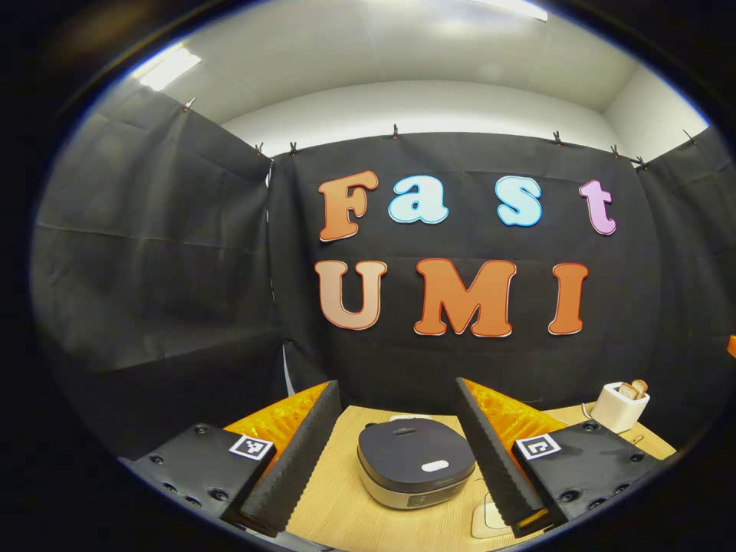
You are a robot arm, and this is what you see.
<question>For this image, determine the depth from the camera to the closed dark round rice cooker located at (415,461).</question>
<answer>about 32.0 centimetres</answer>
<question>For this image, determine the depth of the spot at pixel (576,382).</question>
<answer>about 62.9 centimetres</answer>
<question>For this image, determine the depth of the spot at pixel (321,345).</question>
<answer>about 107.4 centimetres</answer>
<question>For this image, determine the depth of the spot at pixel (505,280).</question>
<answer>about 77.1 centimetres</answer>
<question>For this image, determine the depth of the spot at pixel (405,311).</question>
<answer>about 89.5 centimetres</answer>
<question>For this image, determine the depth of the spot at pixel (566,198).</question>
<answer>about 69.4 centimetres</answer>
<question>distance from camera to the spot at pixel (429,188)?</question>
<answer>about 88.8 centimetres</answer>
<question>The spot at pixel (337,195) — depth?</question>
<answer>about 101.5 centimetres</answer>
